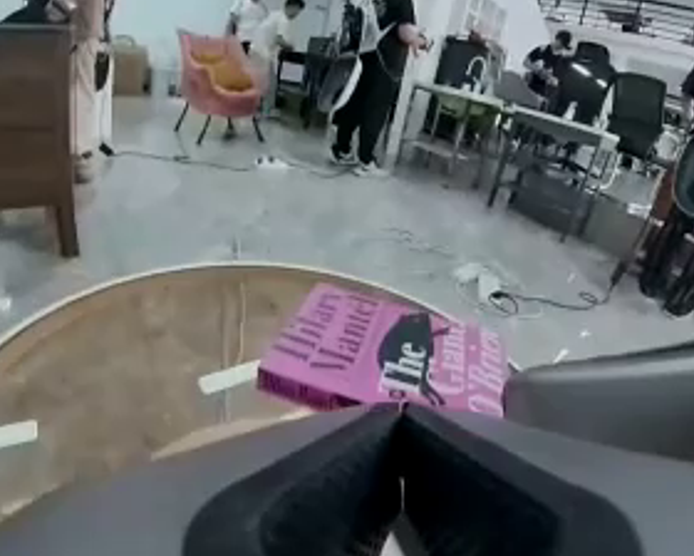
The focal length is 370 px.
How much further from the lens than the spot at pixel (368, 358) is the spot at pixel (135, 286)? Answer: 0.082m
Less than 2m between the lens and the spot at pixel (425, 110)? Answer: no
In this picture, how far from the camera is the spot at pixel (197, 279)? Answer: 0.491m
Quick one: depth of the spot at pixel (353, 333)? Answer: 0.390m
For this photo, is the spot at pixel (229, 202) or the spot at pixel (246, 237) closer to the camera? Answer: the spot at pixel (246, 237)
